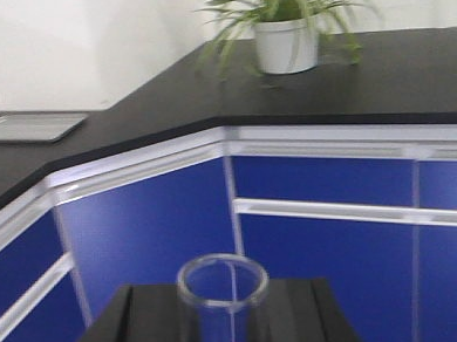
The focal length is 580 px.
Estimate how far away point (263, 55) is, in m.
1.413
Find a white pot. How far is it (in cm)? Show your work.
Location: (285, 43)
Opposite edges: (257, 49), (316, 44)
Span in pixels = √((316 − 257)² + (49 − 44)²) = 59 px
True span ≈ 14.3 cm
Distance = focal length × true span ÷ span in pixels = 580 × 14.3 ÷ 59 = 140.6 cm
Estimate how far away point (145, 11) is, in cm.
148.9
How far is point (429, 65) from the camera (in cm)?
131.4
